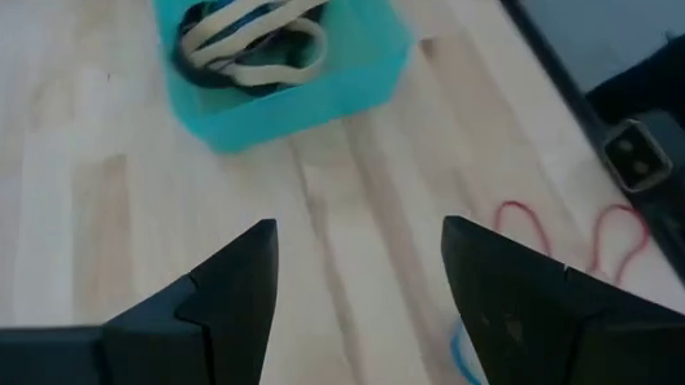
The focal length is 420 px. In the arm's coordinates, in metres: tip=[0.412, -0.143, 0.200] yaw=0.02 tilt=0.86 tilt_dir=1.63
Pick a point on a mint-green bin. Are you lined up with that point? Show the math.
Mint-green bin: pixel (232, 119)
Going straight down, the gripper lands at: (350, 330)
Error right in the picture ≈ -0.081 m
Error up in the picture ≈ 0.139 m
Picture right, in the arm's axes = (cos(yaw), sin(yaw)) = (cos(0.02), sin(0.02)) = (1.000, 0.020)
Picture up, in the arm's axes = (-sin(yaw), cos(yaw)) = (-0.020, 1.000)
Move = error right × picture right + error up × picture up = -0.081 × (1.000, 0.020) + 0.139 × (-0.020, 1.000) = (-0.084, 0.137) m
Target = tip + move = (0.412, -0.143) + (-0.084, 0.137) = (0.328, -0.006) m
Length of the move = √((-0.084)² + 0.137²) = 0.161 m
Lined up (within 0.02 m)? 0.161 ≥ 0.02, so no
